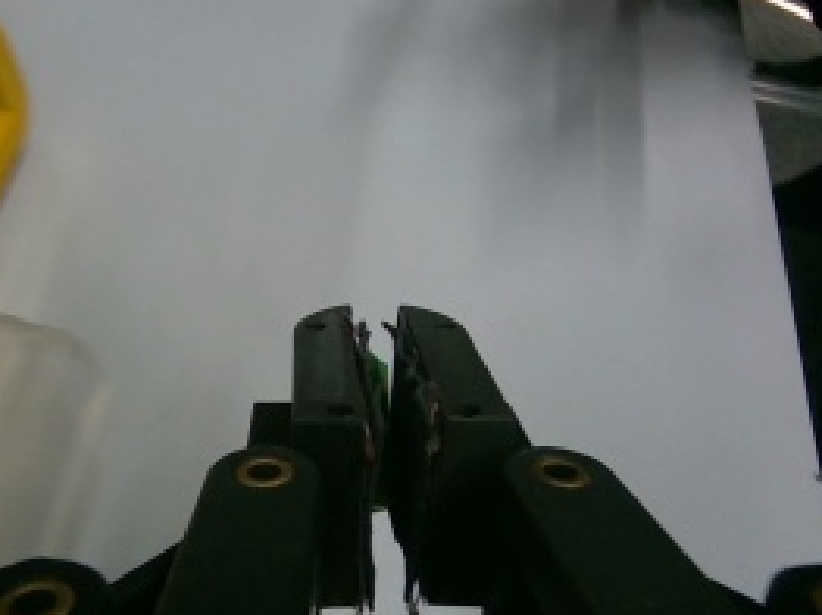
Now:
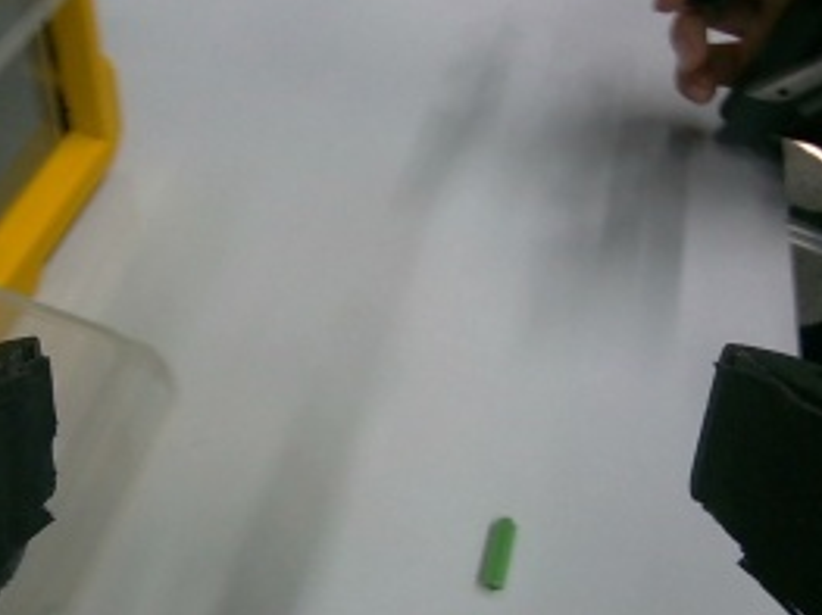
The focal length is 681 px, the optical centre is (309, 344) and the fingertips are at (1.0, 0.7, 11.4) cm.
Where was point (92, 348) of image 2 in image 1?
[27, 347]
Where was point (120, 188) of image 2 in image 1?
[40, 161]
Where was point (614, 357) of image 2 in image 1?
[584, 251]
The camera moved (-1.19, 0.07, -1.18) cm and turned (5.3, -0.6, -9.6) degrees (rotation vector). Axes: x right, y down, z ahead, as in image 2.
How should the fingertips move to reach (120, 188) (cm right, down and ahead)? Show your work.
Same point in image 1: (40, 161)
Lens distortion: small
Corrected for the turn = (40, 161) rotated by (-5.3, 0.6, 9.6) degrees = (82, 187)
Parallax in x = 82 − 120 = -38 px
Pixels from centre = 82 − 309 = -227 px
Depth = (focal length × move right − pixels from centre × move ahead) ÷ parallax = (681 × (-1.19) − (-227) × (-1.18)) ÷ (-38) = (-810.39 − 267.86) ÷ (-38) = -1078.25 ÷ (-38) = 28.4 cm
Right of the camera = (x − centre x) × depth ÷ focal length = (120 − 309) × 28.4 ÷ 681 = -7.9 cm
Down from the camera = (y − centre y) × depth ÷ focal length = (188 − 344) × 28.4 ÷ 681 = -6.5 cm
Offset = (right, down, depth) − fingertips = (-7.9, -6.5, 28.4) − (1.0, 0.7, 11.4) = (-8.9, -7.2, 17.0) cm
Between the fingers? no
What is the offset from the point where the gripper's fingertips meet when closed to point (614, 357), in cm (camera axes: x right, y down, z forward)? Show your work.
Same point in image 1: (584, 251)
Lens distortion: small
Corrected for the turn = (584, 251) rotated by (-5.3, 0.6, 9.6) degrees = (597, 362)
Parallax in x = 597 − 614 = -17 px
Pixels from centre = 597 − 309 = 288 px
Depth = (focal length × move right − pixels from centre × move ahead) ÷ parallax = (681 × (-1.19) − 288 × (-1.18)) ÷ (-17) = (-810.39 − (-339.84)) ÷ (-17) = -470.55 ÷ (-17) = 27.7 cm
Right of the camera = (x − centre x) × depth ÷ focal length = (614 − 309) × 27.7 ÷ 681 = 12.4 cm
Down from the camera = (y − centre y) × depth ÷ focal length = (357 − 344) × 27.7 ÷ 681 = 0.5 cm
Offset = (right, down, depth) − fingertips = (12.4, 0.5, 27.7) − (1.0, 0.7, 11.4) = (11.4, -0.2, 16.3) cm
Between the fingers? no
